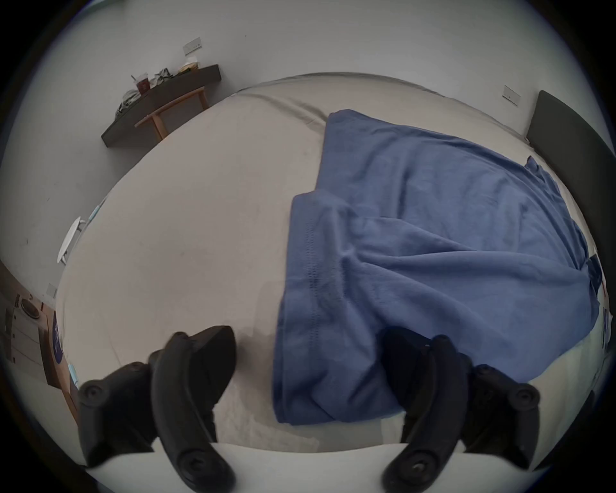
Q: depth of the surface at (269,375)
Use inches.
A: Approximately 3.5 in.
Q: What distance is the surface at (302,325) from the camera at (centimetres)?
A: The depth is 12.7 cm.
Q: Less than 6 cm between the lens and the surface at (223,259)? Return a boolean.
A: False
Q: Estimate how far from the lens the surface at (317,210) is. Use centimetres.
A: Maybe 17.7 cm.
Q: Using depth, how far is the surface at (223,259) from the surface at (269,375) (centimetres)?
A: I get 9.3 cm.
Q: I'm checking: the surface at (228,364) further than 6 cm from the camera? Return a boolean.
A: True
